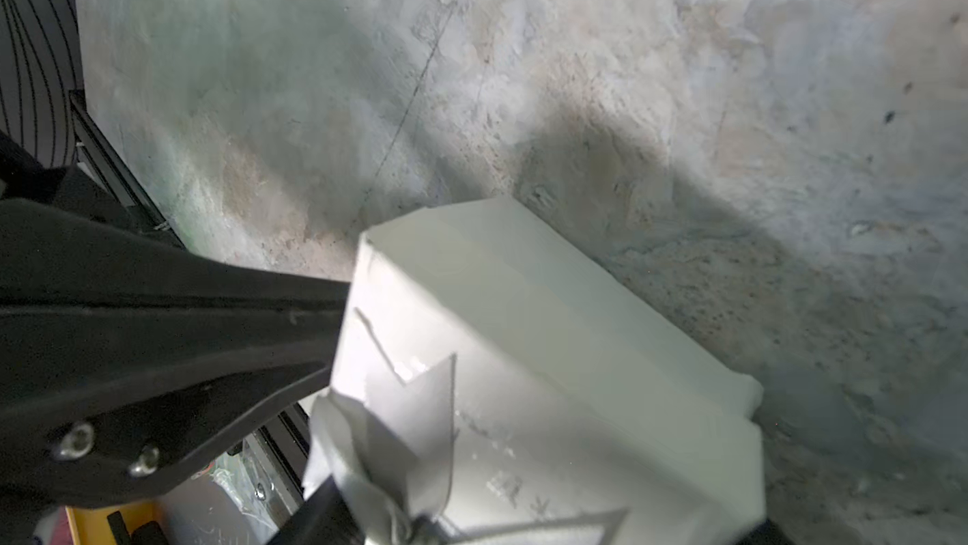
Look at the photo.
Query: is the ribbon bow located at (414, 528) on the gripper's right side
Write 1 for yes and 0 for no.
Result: 0
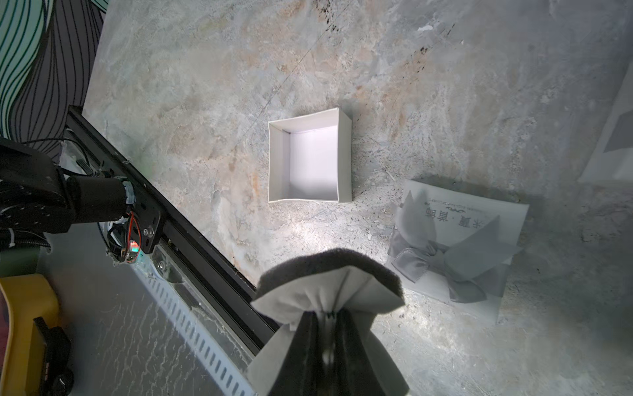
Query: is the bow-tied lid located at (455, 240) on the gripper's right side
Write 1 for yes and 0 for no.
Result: 1
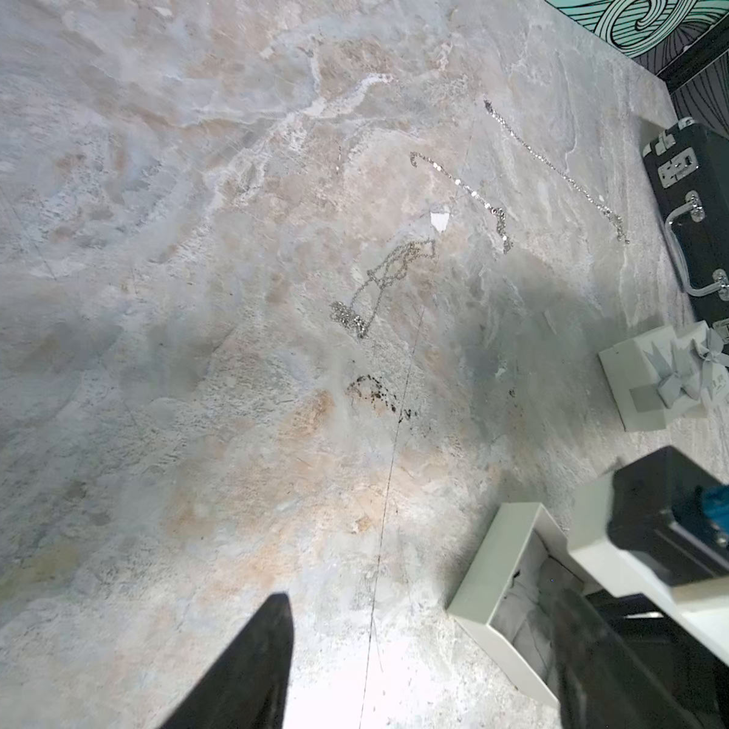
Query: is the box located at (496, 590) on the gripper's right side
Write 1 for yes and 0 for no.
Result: 1
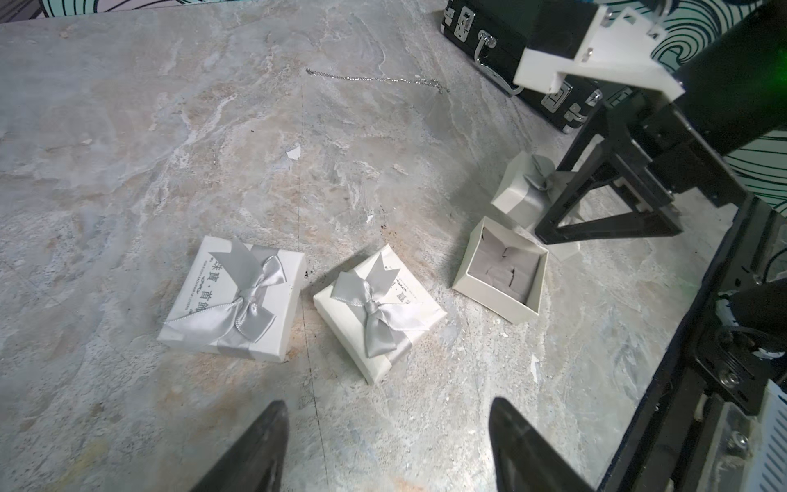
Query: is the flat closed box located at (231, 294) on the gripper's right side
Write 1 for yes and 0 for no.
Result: 0
